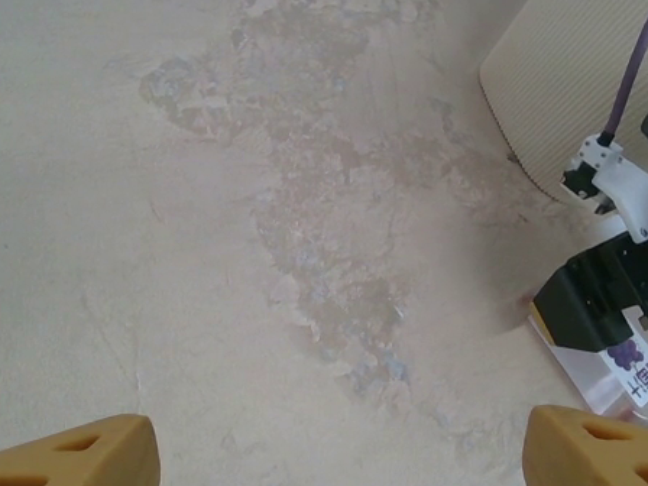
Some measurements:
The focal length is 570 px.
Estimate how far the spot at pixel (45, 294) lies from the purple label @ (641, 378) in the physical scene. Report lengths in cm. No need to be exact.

about 41 centimetres

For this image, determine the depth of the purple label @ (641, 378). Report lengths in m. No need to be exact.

about 0.42 metres

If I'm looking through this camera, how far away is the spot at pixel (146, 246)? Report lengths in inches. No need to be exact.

about 14 inches

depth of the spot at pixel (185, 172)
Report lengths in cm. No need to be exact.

about 39 centimetres

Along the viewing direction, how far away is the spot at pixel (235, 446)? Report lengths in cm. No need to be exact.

about 32 centimetres

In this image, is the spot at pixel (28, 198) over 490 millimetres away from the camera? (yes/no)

no

